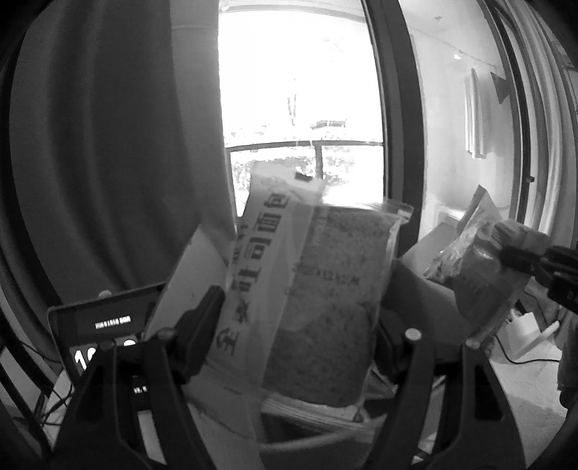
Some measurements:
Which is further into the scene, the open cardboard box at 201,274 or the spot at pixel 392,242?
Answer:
The open cardboard box at 201,274.
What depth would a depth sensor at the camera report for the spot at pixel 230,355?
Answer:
8.9 centimetres.
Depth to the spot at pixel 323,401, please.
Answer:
7.5 centimetres.
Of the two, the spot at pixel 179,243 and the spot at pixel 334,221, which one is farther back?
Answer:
The spot at pixel 179,243.
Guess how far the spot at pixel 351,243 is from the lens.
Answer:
9.5 centimetres.
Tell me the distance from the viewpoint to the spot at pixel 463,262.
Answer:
15.4 centimetres.
